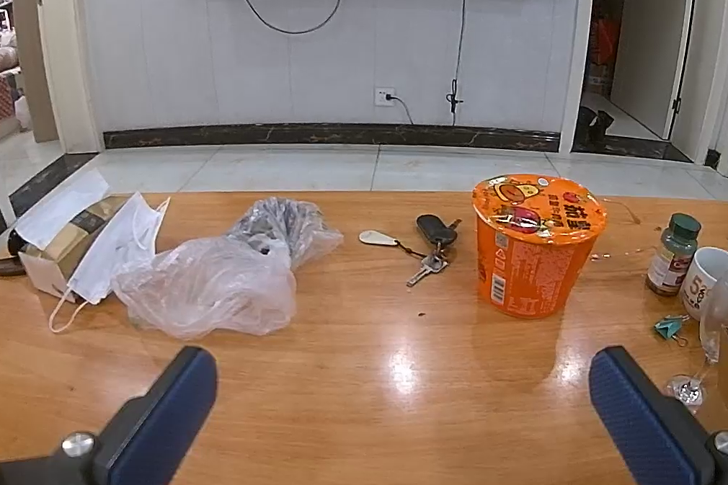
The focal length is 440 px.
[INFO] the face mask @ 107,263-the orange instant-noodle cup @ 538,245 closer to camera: orange instant-noodle cup
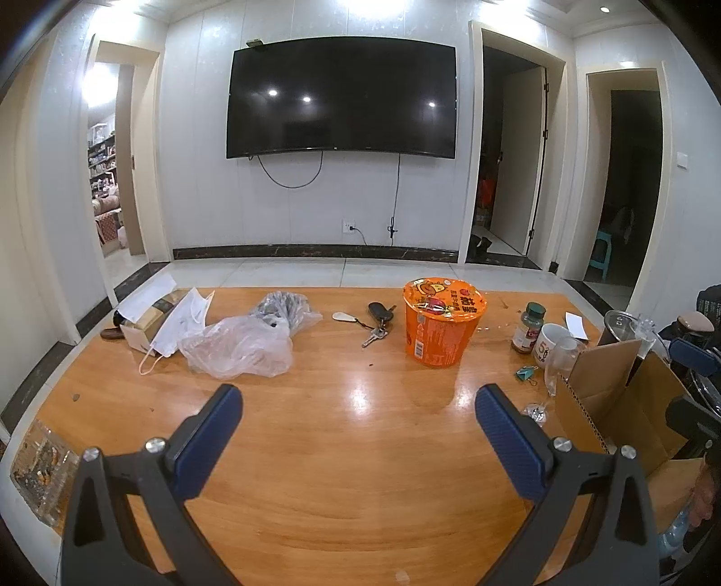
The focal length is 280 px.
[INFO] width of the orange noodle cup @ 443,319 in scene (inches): 4.6
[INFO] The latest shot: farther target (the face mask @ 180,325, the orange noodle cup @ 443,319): face mask
